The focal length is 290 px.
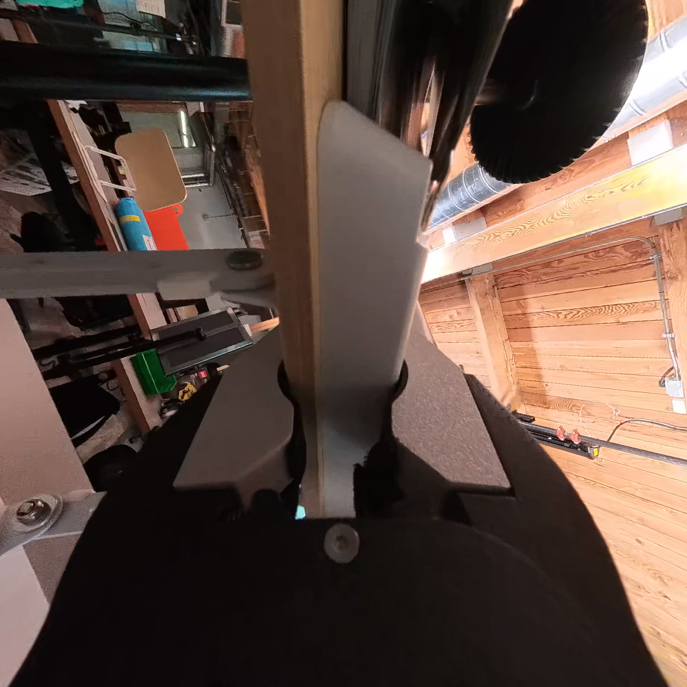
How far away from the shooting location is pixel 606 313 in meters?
2.05

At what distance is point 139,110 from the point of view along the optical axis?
448.7 centimetres

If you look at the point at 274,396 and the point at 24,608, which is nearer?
the point at 274,396

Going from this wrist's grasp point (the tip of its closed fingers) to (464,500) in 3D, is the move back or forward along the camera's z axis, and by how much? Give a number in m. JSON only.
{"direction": "back", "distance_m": 0.093}

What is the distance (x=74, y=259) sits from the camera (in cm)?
7.5

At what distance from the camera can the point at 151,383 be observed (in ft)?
4.35

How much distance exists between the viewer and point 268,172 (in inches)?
2.06

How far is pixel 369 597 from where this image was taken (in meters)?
0.04

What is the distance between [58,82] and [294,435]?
0.54 m

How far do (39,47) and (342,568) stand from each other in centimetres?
58.3

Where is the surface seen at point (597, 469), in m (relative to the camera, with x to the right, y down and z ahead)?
(2.165, 1.076, 2.458)

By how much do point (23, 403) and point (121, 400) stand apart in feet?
6.38

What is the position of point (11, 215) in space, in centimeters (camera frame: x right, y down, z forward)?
(-249.7, -96.3, 217.1)

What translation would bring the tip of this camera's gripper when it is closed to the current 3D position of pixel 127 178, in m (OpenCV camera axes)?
(-1.002, -0.751, 1.183)

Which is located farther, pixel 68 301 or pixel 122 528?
pixel 68 301

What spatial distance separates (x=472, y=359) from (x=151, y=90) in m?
3.37

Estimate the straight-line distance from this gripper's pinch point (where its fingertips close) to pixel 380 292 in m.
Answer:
0.09

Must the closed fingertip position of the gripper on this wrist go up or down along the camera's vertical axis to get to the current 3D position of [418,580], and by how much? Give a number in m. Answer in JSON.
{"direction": "down", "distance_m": 0.052}

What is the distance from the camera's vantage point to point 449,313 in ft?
10.86

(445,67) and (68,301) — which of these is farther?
(68,301)

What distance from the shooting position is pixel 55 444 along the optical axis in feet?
0.76

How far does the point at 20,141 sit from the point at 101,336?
1032 mm

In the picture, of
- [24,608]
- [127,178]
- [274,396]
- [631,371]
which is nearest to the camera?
[274,396]

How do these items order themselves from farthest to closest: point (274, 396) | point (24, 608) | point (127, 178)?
point (127, 178)
point (24, 608)
point (274, 396)

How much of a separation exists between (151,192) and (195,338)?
0.83 metres

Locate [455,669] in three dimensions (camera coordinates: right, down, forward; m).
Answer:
(0.014, 0.042, 0.037)

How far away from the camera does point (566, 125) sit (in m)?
0.70
